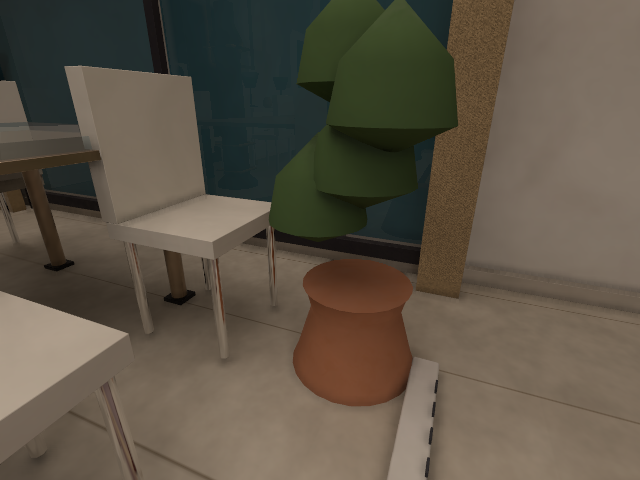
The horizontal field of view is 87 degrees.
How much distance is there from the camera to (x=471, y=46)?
1.245 m

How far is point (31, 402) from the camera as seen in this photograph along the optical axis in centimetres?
46.0

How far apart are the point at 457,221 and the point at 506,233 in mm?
343

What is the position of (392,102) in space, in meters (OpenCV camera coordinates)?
(0.148, -0.281, 0.688)

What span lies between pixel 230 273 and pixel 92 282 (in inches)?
27.07

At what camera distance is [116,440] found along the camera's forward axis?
638mm

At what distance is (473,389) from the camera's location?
1.094 metres

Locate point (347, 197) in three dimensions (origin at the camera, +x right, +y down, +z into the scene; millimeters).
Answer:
(71, -110, 870)

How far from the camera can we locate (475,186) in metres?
1.404

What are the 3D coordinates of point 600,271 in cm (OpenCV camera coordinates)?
(128.3, 14.4, 154.1)

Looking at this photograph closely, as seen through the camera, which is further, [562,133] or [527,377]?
[562,133]

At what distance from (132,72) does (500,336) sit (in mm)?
1637

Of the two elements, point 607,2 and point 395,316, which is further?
point 607,2

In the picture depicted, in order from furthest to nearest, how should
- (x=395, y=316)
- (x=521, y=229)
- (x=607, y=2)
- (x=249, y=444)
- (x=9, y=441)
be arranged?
(x=521, y=229) > (x=607, y=2) > (x=395, y=316) > (x=249, y=444) > (x=9, y=441)

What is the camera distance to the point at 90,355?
1.770 feet

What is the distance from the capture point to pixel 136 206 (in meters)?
1.176

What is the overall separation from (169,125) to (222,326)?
0.765m

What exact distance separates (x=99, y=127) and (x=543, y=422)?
1.578 meters

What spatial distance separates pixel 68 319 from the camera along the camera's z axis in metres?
0.628

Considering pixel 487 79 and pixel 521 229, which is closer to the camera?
pixel 487 79

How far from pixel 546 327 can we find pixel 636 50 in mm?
1102

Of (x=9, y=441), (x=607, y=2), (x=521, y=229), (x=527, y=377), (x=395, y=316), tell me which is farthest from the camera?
(x=521, y=229)

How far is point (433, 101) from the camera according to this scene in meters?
0.695
